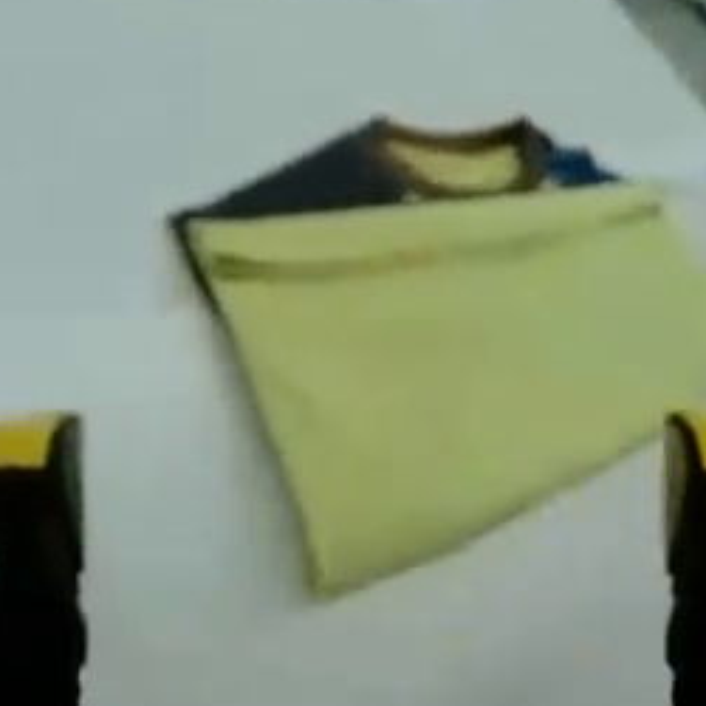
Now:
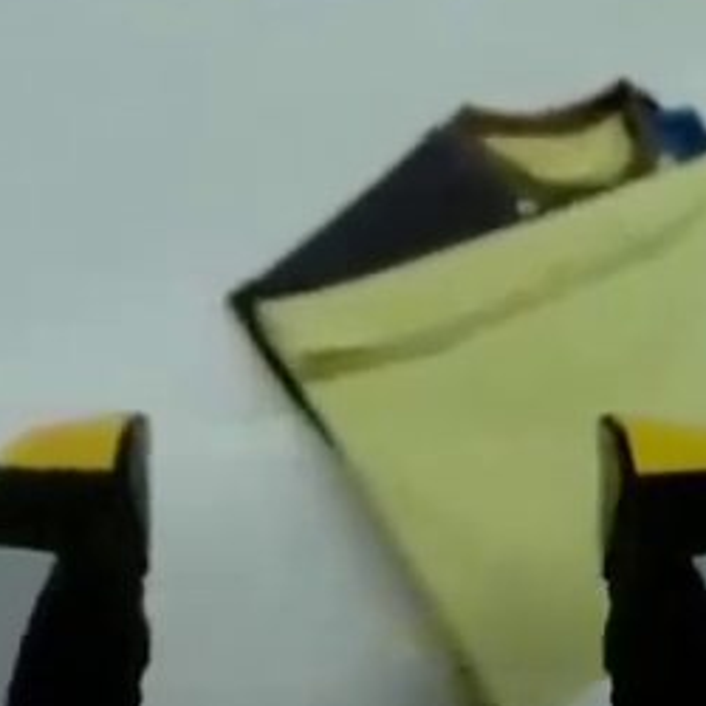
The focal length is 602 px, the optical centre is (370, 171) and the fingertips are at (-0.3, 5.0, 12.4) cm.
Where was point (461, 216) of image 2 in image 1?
[358, 194]
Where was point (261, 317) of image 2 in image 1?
[190, 232]
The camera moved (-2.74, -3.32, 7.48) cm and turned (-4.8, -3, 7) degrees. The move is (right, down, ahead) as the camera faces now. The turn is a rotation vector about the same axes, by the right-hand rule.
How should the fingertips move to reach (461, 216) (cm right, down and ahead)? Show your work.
In image 1: (358, 194)
Lens distortion: small
Corrected for the turn = (358, 194) rotated by (4.8, 3, -7) degrees = (389, 143)
Parallax in y = 143 − 216 = -73 px
Pixels from centre = 143 − 171 = -28 px
Depth = (focal length × move down − pixels from centre × move ahead) / parallax = (602 × (-3.32) − (-28) × 7.48) / (-73) = (-1998.64 − (-209.44)) / (-73) = -1789.2 / (-73) = 24.5 cm
Right of the camera = (x − centre x) × depth / focal length = (461 − 370) × 24.5 / 602 = 3.7 cm
Down from the camera = (y − centre y) × depth / focal length = (216 − 171) × 24.5 / 602 = 1.8 cm
Offset = (right, down, depth) − fingertips = (3.7, 1.8, 24.5) − (-0.3, 5.0, 12.4) = (4.0, -3.2, 12.1) cm
Between the fingers? no
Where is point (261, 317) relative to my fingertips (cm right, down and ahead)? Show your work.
In image 1: (190, 232)
Lens distortion: small
Corrected for the turn = (190, 232) rotated by (4.8, 3, -7) degrees = (230, 200)
Parallax in y = 200 − 317 = -117 px
Pixels from centre = 200 − 171 = 29 px
Depth = (focal length × move down − pixels from centre × move ahead) / parallax = (602 × (-3.32) − 29 × 7.48) / (-117) = (-1998.64 − 216.92) / (-117) = -2215.56 / (-117) = 18.9 cm
Right of the camera ≈ -3.6 cm
Down from the camera ≈ 4.8 cm
Offset = (right, down, depth) − fingertips = (-3.6, 4.8, 18.9) − (-0.3, 5.0, 12.4) = (-3.3, -0.2, 6.5) cm
Between the fingers? no
